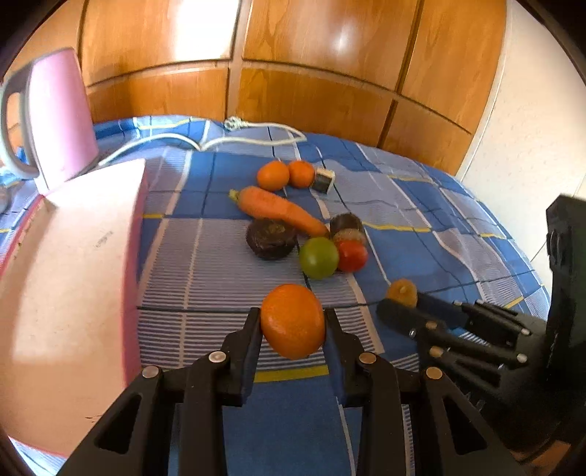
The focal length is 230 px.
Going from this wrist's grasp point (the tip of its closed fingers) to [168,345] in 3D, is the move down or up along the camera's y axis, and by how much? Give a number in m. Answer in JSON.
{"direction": "down", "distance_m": 0.022}

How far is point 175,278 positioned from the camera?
0.155m

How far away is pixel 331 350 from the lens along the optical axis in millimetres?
90

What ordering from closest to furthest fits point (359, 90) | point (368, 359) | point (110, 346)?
point (368, 359)
point (110, 346)
point (359, 90)

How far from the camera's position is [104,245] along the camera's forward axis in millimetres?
156

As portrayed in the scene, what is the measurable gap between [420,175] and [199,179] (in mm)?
455

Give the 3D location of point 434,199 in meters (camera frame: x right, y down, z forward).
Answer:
(0.271, -0.104, 0.353)

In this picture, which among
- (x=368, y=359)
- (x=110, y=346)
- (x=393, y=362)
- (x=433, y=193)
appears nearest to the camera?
(x=368, y=359)

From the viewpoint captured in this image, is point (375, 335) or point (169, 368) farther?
point (375, 335)

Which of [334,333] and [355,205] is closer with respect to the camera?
[334,333]

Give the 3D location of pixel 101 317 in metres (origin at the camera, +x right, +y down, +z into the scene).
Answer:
(-0.135, 0.044, 0.114)

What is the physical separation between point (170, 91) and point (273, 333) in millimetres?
494

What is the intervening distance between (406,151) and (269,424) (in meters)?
0.674

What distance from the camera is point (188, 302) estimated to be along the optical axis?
0.472ft

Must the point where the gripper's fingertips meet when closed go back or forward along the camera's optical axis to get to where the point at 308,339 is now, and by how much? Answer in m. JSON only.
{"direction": "back", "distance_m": 0.029}

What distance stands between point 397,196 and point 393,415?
34.3 centimetres

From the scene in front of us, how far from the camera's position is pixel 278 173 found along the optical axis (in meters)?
0.254

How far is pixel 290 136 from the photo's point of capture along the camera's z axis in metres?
0.381

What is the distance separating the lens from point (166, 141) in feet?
1.097

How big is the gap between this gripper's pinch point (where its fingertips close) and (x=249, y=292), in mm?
43

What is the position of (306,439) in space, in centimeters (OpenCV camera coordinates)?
(0.9, 10.4, 9.6)

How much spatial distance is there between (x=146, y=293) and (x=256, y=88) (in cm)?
43.7

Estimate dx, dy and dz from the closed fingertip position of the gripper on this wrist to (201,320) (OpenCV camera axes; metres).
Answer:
(-0.059, 0.009, 0.007)

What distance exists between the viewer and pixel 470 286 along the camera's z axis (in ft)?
0.653

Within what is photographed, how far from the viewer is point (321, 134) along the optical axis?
445mm

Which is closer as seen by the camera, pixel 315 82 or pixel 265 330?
pixel 265 330

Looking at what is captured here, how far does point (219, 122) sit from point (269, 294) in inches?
17.01
